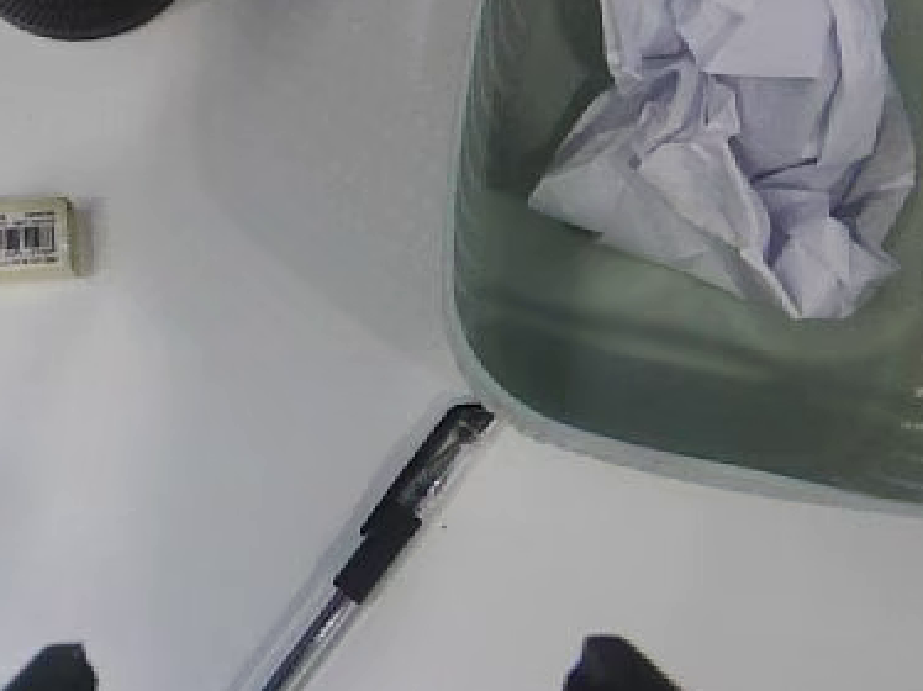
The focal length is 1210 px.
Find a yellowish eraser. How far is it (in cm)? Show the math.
Pixel: (18, 240)
Endpoints: (15, 198), (21, 279)
Span in the image = sqrt((21 - 15)^2 + (279 - 198)^2) = 81 px
Real span: about 2.4 cm
Depth = focal length * real span / span in the image = 1210 * 2.4 / 81 = 35.9 cm
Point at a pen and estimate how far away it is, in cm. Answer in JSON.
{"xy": [282, 672], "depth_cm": 34.7}
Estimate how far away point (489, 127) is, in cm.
35.3
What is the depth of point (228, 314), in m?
0.363
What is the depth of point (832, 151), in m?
0.296
